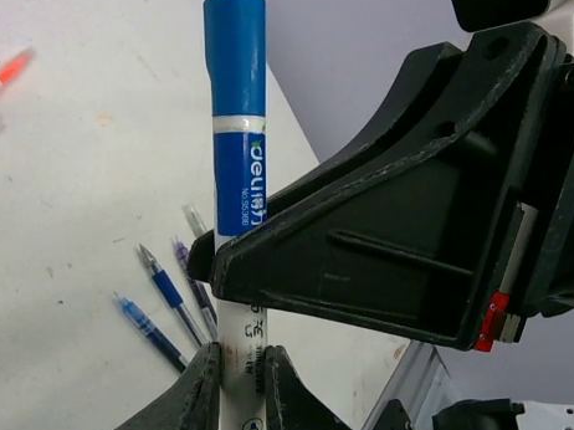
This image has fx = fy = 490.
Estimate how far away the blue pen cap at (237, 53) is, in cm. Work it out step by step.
Real size ≈ 1.6 cm
Opposite edges: (205, 53), (265, 53)
Apparent size = 265 − 205 = 60 px
Depth = focal length × real size / apparent size = 490 × 1.6 / 60 = 13.1 cm
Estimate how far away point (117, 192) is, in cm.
37.4
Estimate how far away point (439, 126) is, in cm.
14.4
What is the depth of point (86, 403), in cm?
29.2
